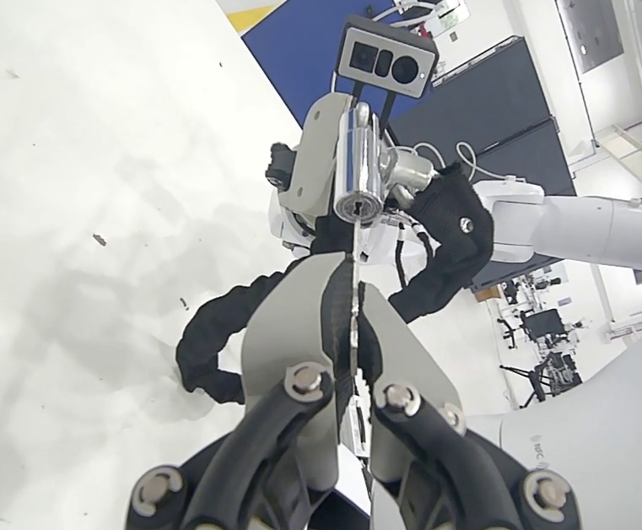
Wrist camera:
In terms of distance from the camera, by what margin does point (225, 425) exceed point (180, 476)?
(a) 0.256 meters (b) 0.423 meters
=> a
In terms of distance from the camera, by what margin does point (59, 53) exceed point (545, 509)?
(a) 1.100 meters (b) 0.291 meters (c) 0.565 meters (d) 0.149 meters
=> b
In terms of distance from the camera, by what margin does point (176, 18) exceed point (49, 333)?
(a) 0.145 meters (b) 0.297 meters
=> b
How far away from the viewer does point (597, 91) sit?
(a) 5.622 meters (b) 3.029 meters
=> a
